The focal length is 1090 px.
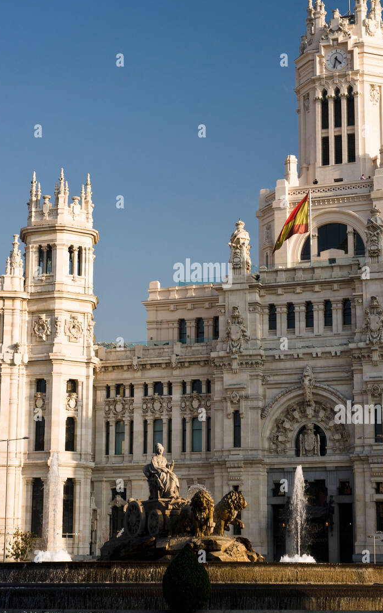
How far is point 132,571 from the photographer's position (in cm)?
4194

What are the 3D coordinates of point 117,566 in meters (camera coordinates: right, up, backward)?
(-2.84, -10.04, -42.23)

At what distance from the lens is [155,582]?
38.9 metres

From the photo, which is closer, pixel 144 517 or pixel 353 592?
pixel 353 592

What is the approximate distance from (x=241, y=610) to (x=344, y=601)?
11.6 ft

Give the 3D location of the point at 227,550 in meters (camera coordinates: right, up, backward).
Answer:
(1.50, -10.15, -45.37)

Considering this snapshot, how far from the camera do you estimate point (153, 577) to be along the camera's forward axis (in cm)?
4162

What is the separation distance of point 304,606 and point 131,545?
14.4 metres

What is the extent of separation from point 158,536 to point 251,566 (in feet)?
21.3

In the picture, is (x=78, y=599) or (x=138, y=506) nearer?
(x=78, y=599)

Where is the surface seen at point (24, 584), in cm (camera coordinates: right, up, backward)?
(-619, -1031, -4057)

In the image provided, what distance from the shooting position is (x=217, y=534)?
4715 centimetres

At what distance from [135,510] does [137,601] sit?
13410mm

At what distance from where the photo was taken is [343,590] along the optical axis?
36.0m

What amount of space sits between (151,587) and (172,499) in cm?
1255

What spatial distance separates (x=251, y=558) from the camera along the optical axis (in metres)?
47.4

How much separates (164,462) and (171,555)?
681 cm

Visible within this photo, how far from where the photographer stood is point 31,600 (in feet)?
124

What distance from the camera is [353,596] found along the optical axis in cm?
3586

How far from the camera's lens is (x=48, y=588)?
3821 centimetres

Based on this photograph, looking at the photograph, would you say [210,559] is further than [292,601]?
Yes
